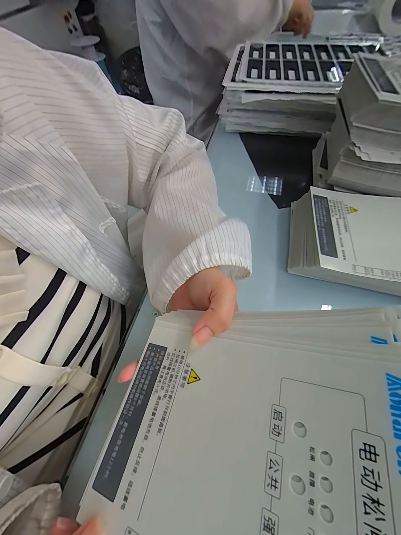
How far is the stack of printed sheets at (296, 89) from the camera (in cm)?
44.2
